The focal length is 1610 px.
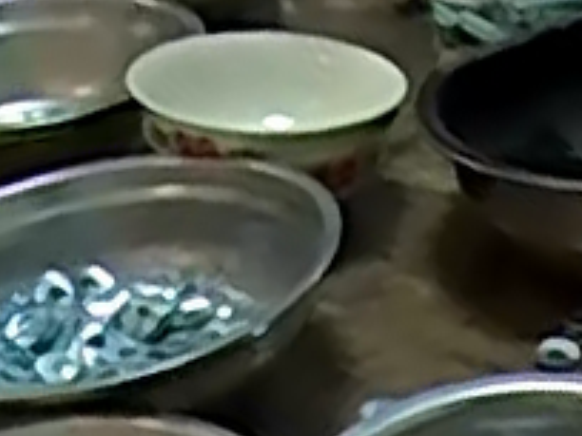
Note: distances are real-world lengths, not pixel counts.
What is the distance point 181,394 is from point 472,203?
0.194 metres

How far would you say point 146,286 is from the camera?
2.627ft

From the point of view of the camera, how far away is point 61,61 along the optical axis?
1014 millimetres

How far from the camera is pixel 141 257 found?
0.815 meters

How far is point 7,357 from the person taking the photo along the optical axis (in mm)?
764

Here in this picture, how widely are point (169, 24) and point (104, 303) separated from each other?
0.250 meters

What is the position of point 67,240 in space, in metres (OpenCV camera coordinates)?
(-0.111, 0.012, 0.824)

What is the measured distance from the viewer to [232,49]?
0.898 meters

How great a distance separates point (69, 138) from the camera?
0.902 m

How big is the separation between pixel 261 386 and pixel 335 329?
8.2cm

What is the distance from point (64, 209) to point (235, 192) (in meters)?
0.082

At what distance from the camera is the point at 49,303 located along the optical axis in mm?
799

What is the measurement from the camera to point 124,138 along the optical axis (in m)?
0.891

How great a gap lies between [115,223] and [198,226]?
0.145 feet

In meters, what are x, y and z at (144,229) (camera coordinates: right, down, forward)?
(-0.072, 0.006, 0.817)

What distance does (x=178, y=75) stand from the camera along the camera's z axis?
0.872 meters

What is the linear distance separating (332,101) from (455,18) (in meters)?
0.252

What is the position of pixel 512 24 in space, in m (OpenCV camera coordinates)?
(0.146, -0.129, 1.065)
